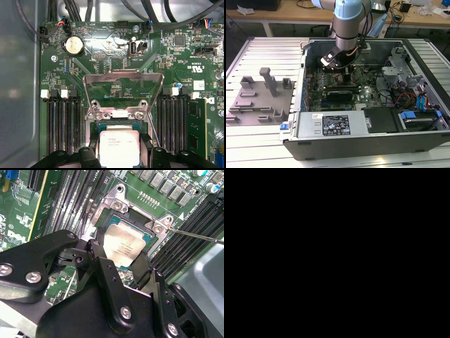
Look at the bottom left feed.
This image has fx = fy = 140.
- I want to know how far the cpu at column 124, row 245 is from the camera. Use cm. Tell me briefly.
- It's roughly 14.6 cm from the lens.
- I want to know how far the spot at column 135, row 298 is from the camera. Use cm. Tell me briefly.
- It's roughly 8.4 cm from the lens.
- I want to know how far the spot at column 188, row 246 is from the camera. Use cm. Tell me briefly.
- It's roughly 15.4 cm from the lens.
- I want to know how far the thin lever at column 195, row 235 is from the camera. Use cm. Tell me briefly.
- It's roughly 11.0 cm from the lens.
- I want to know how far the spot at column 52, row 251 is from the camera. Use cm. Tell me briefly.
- It's roughly 8.4 cm from the lens.
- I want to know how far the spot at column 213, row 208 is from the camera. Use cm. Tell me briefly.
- It's roughly 13.1 cm from the lens.
